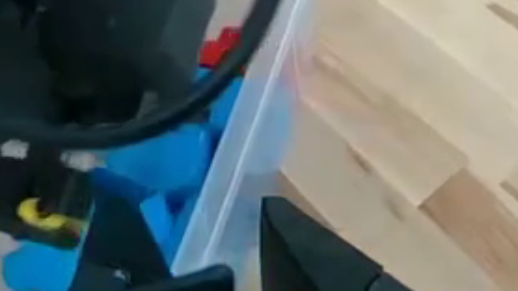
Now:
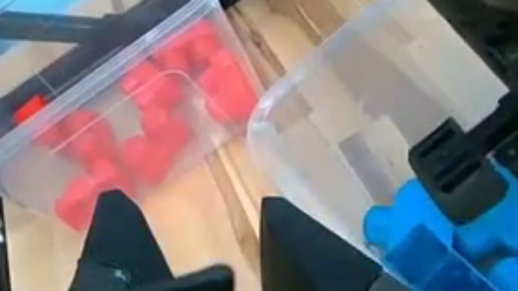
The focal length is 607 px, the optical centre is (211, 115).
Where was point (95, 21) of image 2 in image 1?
out of view
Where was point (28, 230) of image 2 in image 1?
out of view
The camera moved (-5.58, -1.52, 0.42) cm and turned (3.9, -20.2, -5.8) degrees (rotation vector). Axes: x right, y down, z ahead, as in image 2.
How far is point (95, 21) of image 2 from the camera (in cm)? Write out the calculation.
In image 1: out of view, so can't triangulate
Estimated depth ≈ 60.1 cm
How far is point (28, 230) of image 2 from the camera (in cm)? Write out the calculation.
In image 1: out of view, so can't triangulate
Estimated depth ≈ 58.1 cm
